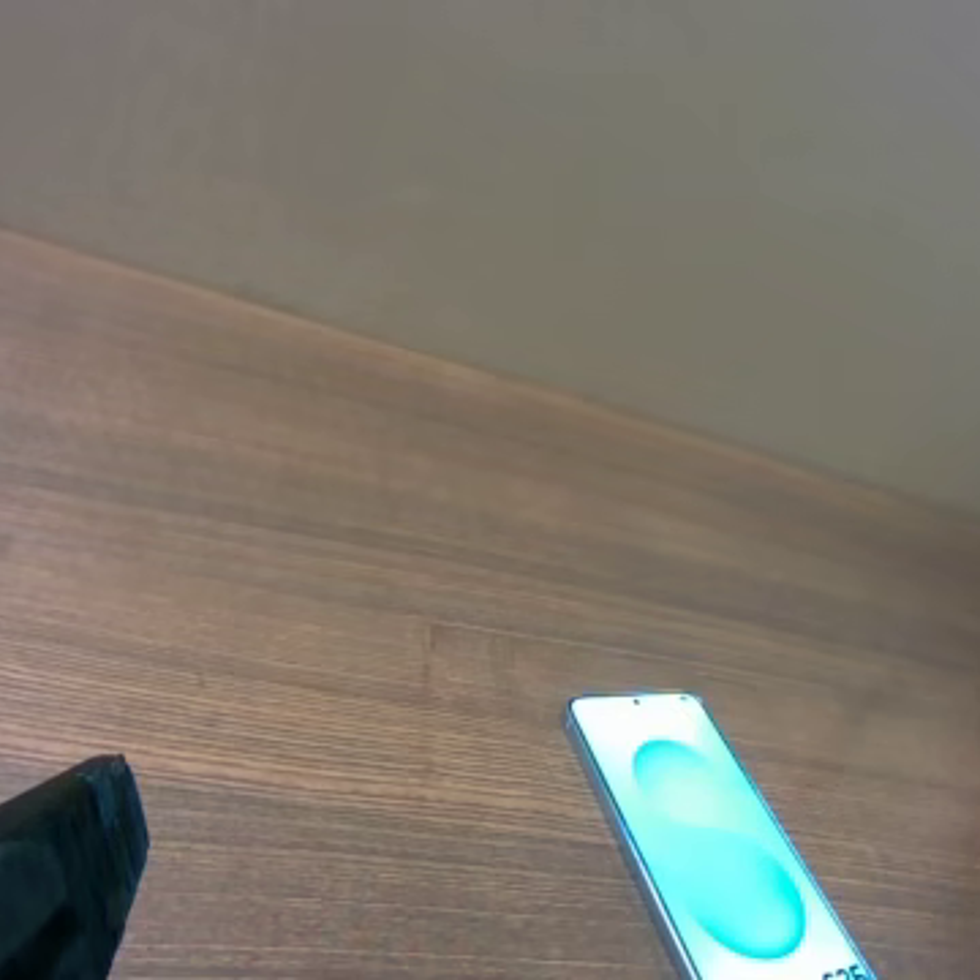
Input: I'm aiming for the phone near [749, 921]: left or right from here?
Output: Right.
Input: Tell me whether the jaws would still fall short of the phone near [749, 921] once pushed 30 centimetres along their axis.
Output: No.
Input: wrist camera vertical offset from the gripper's centerline to the phone near [749, 921]
Measure in cm. Roughly is fine. Say it as you would aloud.
Output: Down by twenty centimetres.
